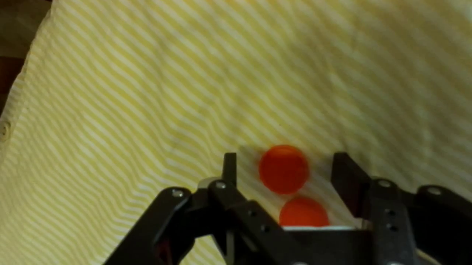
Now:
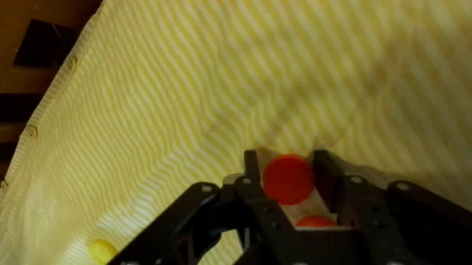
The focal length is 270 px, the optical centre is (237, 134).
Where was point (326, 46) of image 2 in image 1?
[253, 46]
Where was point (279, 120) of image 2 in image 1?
[235, 121]
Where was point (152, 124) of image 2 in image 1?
[112, 162]
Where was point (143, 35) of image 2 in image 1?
[79, 79]
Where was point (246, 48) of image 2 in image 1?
[185, 65]
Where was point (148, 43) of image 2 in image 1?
[87, 85]
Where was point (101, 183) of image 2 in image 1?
[70, 243]
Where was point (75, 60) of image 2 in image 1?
[8, 125]
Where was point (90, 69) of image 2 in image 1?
[29, 128]
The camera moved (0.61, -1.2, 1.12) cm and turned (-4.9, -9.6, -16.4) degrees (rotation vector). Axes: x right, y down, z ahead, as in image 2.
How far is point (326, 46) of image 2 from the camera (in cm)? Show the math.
Match in image 1: (253, 46)
Lens distortion: small
Corrected for the turn = (253, 46) rotated by (4.9, 9.6, 16.4) degrees = (330, 32)
Shift in y = 32 − 46 = -14 px
Pixels from centre = 32 − 134 = -102 px
Depth = (focal length × move down − pixels from centre × move ahead) ÷ shift = (270 × (-1.2) − (-102) × 1.12) ÷ (-14) = (-324 − (-114.24)) ÷ (-14) = -209.76 ÷ (-14) = 15.0 cm
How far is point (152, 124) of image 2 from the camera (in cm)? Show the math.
Match in image 1: (112, 162)
Lens distortion: small
Corrected for the turn = (112, 162) rotated by (4.9, 9.6, 16.4) degrees = (163, 110)
Shift in y = 110 − 124 = -14 px
Pixels from centre = 110 − 134 = -24 px
Depth = (focal length × move down − pixels from centre × move ahead) ÷ shift = (270 × (-1.2) − (-24) × 1.12) ÷ (-14) = (-324 − (-26.88)) ÷ (-14) = -297.12 ÷ (-14) = 21.2 cm
